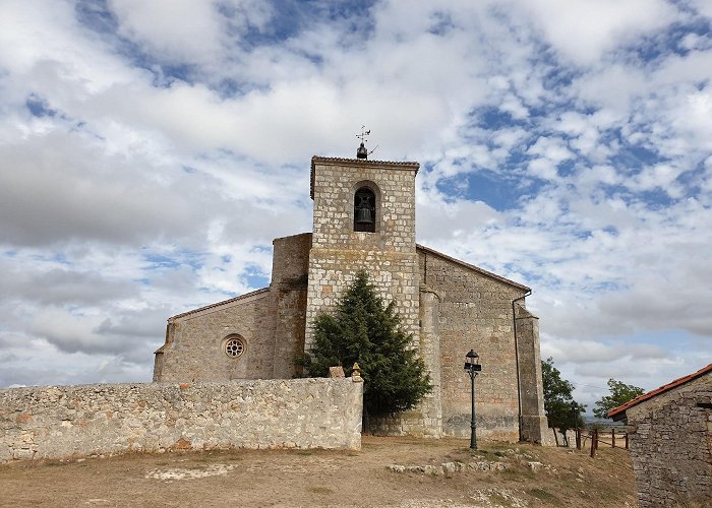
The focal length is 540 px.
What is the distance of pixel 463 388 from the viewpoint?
21.4m

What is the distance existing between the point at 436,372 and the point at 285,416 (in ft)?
28.4

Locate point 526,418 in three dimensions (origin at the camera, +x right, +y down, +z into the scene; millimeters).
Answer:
(6627, 6390, 20891)

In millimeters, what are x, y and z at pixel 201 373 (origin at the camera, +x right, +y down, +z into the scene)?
(-6057, 4697, 21109)

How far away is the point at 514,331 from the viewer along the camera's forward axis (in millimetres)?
22031

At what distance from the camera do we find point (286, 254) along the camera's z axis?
22.5 meters

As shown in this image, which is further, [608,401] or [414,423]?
[608,401]

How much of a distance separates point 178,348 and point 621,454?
56.6 feet

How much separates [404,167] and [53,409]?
1481cm

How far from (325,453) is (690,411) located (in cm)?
763

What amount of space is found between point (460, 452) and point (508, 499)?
2761 mm

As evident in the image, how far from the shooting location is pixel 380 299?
1972 cm

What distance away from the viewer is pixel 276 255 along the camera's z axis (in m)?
22.6

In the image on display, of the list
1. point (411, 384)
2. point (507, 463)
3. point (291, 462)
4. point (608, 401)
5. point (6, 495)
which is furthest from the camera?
point (608, 401)

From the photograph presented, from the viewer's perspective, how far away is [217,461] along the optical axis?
11.3m

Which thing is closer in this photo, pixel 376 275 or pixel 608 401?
pixel 376 275

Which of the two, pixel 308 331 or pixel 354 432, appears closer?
pixel 354 432

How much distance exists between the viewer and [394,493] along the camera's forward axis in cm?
1029

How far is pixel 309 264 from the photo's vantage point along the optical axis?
20.3m

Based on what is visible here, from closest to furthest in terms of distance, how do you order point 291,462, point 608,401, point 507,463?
1. point 291,462
2. point 507,463
3. point 608,401

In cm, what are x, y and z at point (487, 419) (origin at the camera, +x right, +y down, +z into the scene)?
(517, 648, 2106)

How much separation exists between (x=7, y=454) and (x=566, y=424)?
27909 millimetres

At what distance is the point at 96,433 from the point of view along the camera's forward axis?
1191 centimetres
